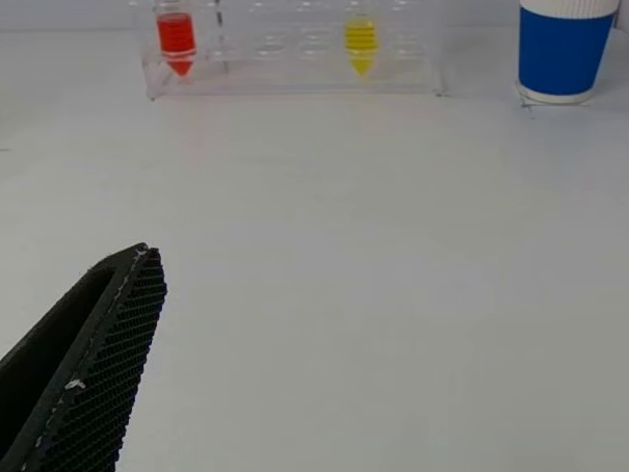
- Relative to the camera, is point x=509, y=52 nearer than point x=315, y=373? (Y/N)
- N.
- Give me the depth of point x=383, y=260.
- 0.361m.
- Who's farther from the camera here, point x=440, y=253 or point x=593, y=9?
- Point x=593, y=9.
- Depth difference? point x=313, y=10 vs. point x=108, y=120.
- 0.164m.
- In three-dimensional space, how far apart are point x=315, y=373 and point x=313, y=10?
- 0.486m.
